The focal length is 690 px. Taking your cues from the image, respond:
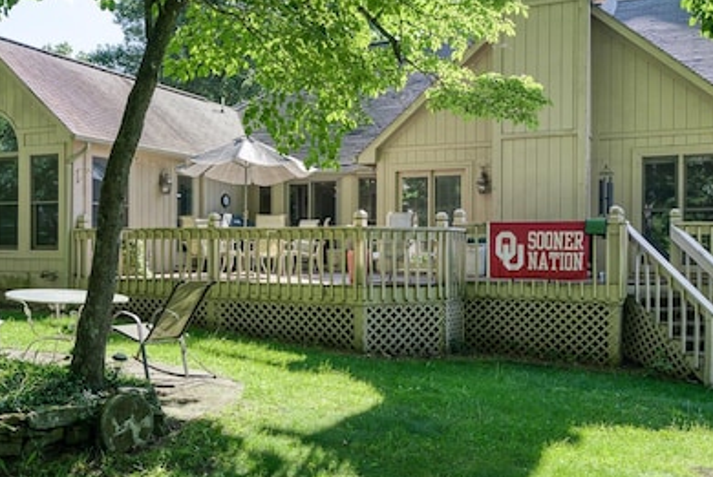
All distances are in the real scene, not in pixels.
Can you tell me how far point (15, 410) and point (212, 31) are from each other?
13.0 ft

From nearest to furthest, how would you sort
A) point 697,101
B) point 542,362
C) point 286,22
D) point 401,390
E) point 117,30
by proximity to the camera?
point 286,22 → point 401,390 → point 542,362 → point 697,101 → point 117,30

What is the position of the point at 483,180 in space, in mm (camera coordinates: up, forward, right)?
(1056, 12323, 2302)

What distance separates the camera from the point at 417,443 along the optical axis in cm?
520

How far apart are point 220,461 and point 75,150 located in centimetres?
932

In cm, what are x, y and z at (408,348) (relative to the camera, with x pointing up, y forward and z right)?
(-151, 944, 72)

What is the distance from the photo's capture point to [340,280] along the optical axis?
9702 mm

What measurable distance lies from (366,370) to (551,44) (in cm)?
686

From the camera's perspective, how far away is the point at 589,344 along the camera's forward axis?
921 cm

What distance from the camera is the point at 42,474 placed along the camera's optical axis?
13.9 feet

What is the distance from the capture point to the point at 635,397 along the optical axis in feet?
23.3

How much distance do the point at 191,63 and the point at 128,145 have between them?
2.12 metres

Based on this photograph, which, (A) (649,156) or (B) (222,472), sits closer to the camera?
(B) (222,472)

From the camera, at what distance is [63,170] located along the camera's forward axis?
490 inches

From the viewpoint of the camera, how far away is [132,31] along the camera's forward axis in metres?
37.4

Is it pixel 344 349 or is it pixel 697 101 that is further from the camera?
pixel 697 101

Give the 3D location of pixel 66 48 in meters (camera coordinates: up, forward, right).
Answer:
(11.99, 43.97, -18.24)

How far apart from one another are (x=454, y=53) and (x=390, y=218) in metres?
3.46

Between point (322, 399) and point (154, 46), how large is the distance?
3.44 meters

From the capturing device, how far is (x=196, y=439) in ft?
16.5

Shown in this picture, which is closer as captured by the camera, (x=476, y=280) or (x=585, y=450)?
(x=585, y=450)

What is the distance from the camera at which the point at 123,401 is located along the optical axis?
482 centimetres

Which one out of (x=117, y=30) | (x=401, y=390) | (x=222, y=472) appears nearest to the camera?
(x=222, y=472)
